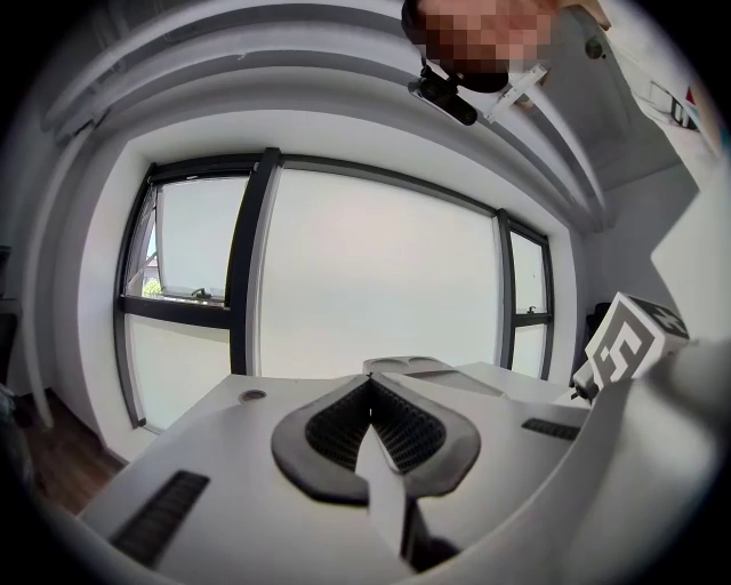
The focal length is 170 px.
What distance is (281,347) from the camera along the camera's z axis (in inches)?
29.22

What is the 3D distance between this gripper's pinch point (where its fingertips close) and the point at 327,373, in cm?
78.4

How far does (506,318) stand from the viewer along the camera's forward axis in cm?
105.6

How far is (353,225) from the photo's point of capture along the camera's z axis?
0.876 metres

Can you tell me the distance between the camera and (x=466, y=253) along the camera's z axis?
1060 millimetres

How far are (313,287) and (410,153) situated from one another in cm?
85.6

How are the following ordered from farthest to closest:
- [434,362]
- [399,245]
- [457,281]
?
[457,281], [399,245], [434,362]

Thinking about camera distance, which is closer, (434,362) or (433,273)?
(434,362)

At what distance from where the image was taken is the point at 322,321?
79.9 cm

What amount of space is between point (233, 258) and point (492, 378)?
1.083m

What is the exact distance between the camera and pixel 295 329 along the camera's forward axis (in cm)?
76.5

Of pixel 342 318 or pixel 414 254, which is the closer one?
pixel 342 318

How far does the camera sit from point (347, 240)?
861mm

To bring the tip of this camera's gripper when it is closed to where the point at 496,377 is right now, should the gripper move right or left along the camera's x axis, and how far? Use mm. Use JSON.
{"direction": "right", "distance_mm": 403}

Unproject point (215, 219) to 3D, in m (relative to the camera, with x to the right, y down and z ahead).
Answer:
(-0.800, -0.378, 0.699)

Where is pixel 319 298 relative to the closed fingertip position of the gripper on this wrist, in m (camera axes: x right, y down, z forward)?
(-0.234, -0.017, 0.693)

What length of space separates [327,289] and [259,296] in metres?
0.322

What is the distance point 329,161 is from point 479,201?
1.079 m

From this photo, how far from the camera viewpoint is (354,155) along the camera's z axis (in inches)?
31.38

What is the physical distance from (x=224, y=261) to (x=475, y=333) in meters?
1.536

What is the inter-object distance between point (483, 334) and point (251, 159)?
180.0 centimetres

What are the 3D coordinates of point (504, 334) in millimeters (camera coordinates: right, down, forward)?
(1016, 318, 1057)

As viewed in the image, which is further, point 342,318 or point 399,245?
point 399,245

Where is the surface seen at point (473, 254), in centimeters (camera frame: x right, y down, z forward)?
(74.4, -25.9, 107.8)

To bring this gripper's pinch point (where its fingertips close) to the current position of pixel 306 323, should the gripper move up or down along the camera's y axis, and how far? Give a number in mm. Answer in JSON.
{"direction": "down", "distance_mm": 101}

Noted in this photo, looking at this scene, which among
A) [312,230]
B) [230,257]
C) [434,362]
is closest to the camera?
[434,362]

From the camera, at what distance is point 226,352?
0.658m
